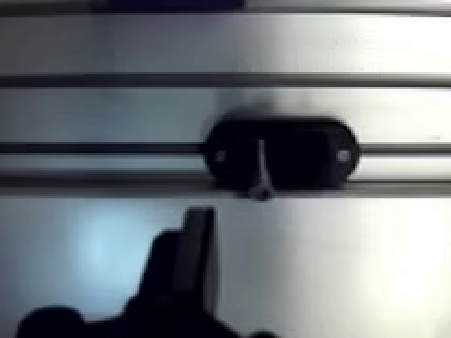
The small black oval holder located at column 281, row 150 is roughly 50 millimetres across.
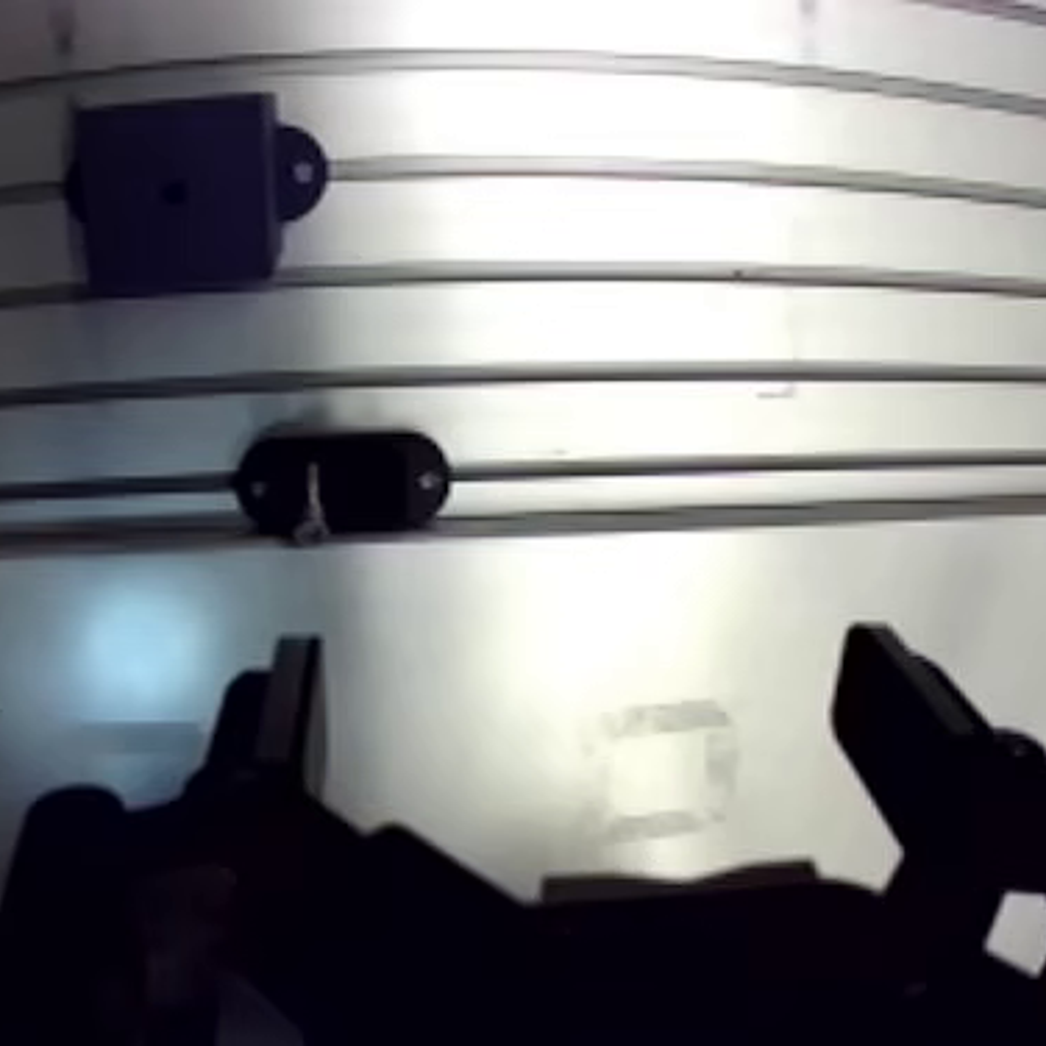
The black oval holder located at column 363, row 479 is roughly 51 millimetres across.
